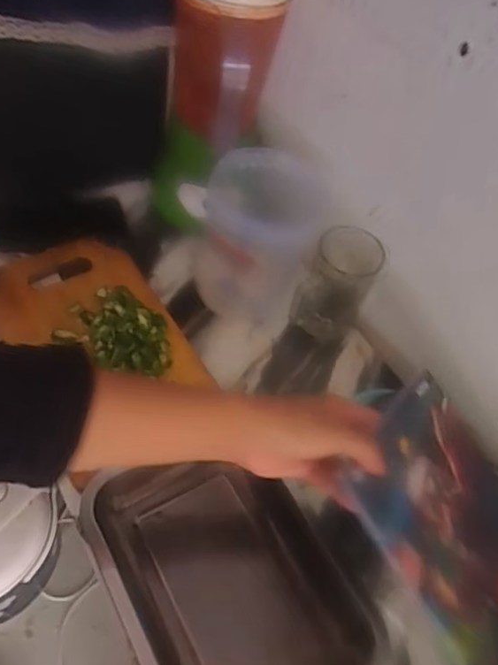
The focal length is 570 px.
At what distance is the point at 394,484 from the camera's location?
0.45m

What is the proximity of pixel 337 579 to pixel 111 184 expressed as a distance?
22.51 inches

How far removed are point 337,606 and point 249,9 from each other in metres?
0.56

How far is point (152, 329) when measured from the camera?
2.065 ft

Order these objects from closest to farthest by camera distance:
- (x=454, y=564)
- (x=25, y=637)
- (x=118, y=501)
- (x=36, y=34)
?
1. (x=454, y=564)
2. (x=118, y=501)
3. (x=36, y=34)
4. (x=25, y=637)

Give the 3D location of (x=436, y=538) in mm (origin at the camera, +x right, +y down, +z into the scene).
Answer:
(147, 162, 460)

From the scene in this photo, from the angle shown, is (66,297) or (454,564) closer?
(454,564)

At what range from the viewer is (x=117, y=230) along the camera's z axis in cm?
74.0

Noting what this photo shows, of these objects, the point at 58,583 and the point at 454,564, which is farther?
the point at 58,583

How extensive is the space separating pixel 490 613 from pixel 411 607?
0.275 ft

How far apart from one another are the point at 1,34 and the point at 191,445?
0.49 m

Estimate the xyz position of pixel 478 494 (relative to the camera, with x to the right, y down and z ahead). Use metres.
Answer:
(0.198, 0.139, 0.502)

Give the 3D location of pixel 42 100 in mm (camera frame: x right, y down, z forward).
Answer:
(-261, -293, 690)

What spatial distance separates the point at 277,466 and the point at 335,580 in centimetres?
16.5

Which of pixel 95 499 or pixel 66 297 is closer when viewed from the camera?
pixel 95 499

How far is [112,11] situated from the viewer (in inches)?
25.59

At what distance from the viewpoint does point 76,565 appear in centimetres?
116.2

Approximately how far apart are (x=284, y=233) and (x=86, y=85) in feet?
1.07

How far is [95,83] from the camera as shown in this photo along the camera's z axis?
667 mm

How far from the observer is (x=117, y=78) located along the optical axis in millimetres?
656

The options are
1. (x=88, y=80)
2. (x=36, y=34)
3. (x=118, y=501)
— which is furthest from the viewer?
(x=88, y=80)

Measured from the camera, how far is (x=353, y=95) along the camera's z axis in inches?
24.98

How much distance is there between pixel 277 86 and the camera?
2.175ft
